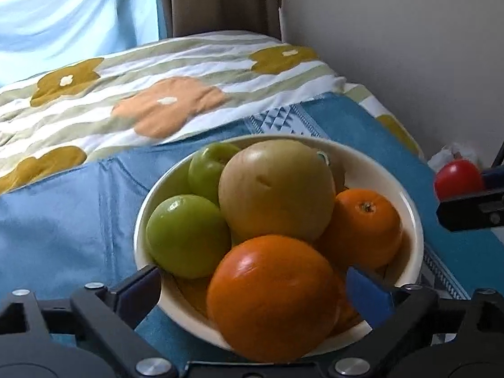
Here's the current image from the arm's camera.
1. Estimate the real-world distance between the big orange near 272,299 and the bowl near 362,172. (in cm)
17.5 centimeters
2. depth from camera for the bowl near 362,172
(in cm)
It's about 27.6 centimeters away.
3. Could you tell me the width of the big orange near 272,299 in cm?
My estimate is 5.9 centimeters.
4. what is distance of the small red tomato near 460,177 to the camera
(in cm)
16.0 centimeters or so.
